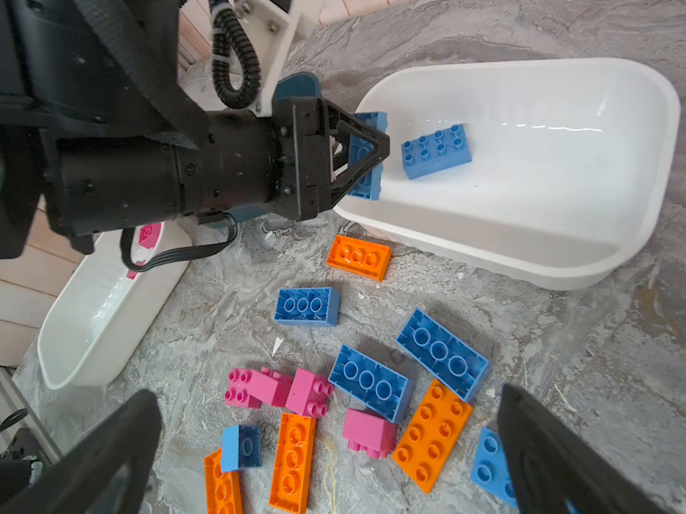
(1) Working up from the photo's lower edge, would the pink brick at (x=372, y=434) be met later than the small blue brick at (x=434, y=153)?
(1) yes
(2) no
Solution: (2)
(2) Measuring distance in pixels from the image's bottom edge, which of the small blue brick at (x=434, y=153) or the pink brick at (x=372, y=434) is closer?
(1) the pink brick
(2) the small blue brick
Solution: (1)
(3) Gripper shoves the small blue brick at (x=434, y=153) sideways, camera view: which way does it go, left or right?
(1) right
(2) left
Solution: (1)
